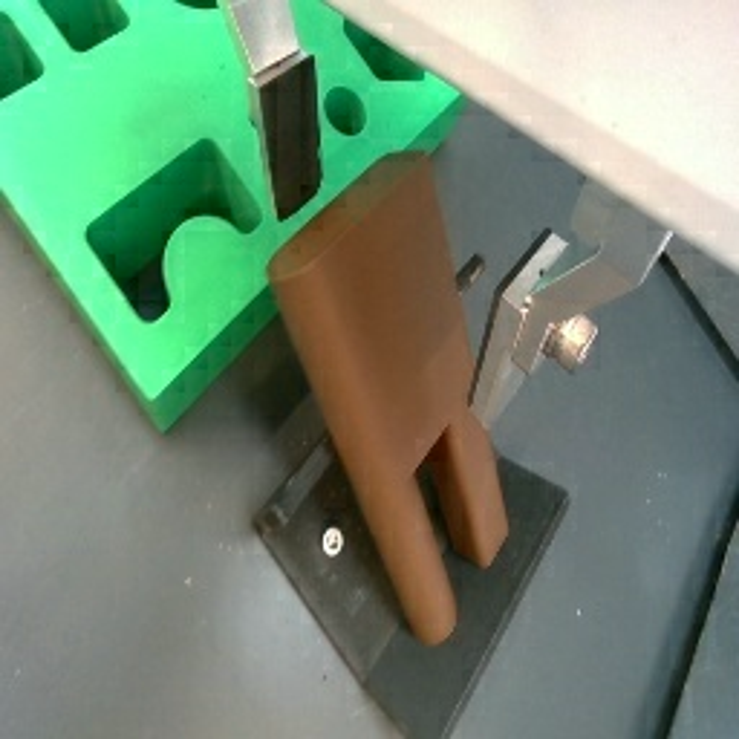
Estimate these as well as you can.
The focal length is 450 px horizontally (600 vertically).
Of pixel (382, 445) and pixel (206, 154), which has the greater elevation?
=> Pixel (382, 445).
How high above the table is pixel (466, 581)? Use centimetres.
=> ~2.0 cm.
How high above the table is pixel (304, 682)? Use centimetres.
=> ~0.0 cm.
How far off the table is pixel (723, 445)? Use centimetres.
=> ~0.0 cm.
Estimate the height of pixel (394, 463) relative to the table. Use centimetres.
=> ~7.6 cm.
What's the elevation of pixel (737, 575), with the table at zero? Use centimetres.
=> ~1.6 cm.
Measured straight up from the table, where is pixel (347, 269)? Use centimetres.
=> ~10.9 cm.
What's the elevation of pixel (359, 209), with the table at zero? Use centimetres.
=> ~11.1 cm.
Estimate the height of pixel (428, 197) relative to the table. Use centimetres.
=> ~10.9 cm.
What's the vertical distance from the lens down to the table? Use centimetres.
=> ~22.6 cm.
